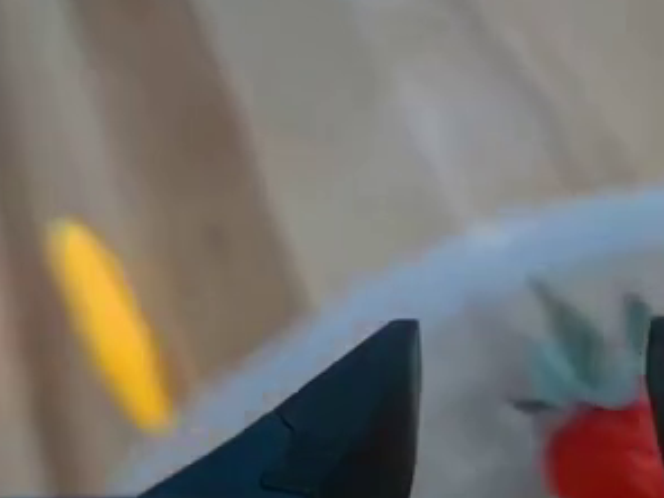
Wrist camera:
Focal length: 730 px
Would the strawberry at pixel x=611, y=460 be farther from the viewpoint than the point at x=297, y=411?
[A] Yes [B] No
A
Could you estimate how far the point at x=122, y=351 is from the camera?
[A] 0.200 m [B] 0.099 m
A
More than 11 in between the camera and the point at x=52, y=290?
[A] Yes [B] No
B
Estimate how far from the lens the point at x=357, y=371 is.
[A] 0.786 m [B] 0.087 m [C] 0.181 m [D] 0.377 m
B
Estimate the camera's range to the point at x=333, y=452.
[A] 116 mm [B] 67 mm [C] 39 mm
B
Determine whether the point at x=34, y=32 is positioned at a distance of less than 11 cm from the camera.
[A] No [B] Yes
A
